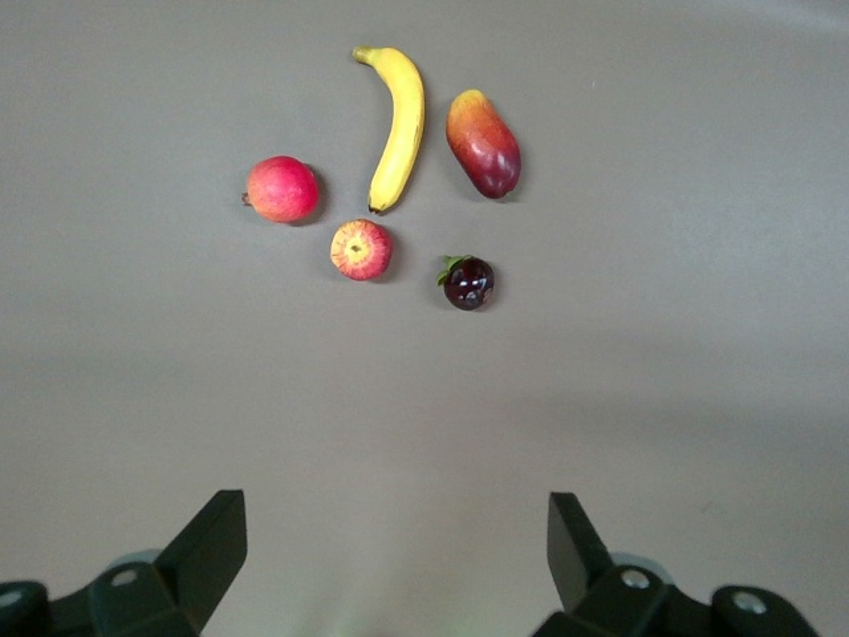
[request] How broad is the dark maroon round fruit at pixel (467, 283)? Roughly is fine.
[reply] To fit around the dark maroon round fruit at pixel (467, 283), the fingers should spread 6 cm.
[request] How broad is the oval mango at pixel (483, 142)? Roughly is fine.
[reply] To fit around the oval mango at pixel (483, 142), the fingers should spread 7 cm.
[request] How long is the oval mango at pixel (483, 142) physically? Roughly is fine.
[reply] At its longest, the oval mango at pixel (483, 142) measures roughly 12 cm.
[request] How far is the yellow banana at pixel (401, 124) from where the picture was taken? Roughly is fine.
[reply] The camera sees the yellow banana at pixel (401, 124) at a depth of 57 cm.
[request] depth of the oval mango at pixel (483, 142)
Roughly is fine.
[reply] The oval mango at pixel (483, 142) sits 55 cm from the camera.
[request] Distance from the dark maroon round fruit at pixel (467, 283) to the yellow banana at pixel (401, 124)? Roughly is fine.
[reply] The yellow banana at pixel (401, 124) and the dark maroon round fruit at pixel (467, 283) sit about 19 cm from each other.
